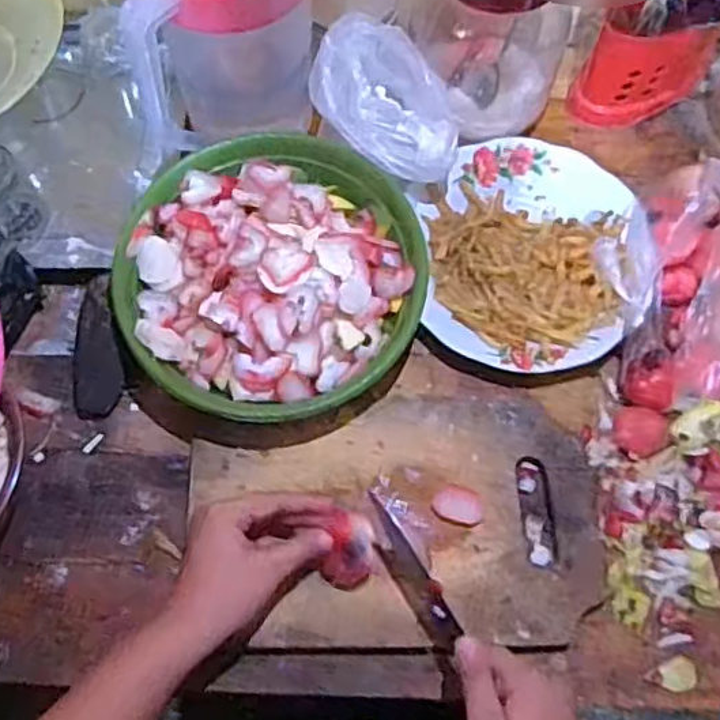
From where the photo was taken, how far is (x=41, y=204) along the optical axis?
2.329 feet

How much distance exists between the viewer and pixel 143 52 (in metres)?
0.544

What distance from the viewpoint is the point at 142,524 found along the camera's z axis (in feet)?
2.040

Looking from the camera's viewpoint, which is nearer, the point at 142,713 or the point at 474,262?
the point at 142,713

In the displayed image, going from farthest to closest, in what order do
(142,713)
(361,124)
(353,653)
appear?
1. (361,124)
2. (353,653)
3. (142,713)

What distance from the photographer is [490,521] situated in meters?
0.615

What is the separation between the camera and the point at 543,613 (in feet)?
1.940

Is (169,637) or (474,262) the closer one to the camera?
(169,637)

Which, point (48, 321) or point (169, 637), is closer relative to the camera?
point (169, 637)

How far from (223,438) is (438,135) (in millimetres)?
292

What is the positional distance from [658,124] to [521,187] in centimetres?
15.6

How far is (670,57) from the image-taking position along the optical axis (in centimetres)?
70.3

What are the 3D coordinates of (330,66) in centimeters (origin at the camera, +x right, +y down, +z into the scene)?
(-2.5, -24.3, 64.3)

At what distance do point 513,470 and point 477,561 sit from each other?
7.4cm

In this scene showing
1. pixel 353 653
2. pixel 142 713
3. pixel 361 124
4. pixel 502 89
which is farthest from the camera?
pixel 502 89

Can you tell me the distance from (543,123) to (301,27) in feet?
0.834

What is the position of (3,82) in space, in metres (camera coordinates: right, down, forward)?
(-0.317, -0.247, 0.668)

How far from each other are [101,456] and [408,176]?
33.8cm

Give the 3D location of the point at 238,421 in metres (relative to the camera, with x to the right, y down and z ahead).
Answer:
(-0.093, 0.046, 0.610)

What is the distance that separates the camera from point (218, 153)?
0.659m

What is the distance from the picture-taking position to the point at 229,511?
1.761 feet

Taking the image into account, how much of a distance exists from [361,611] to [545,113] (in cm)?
47.4

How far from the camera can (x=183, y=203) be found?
633 mm
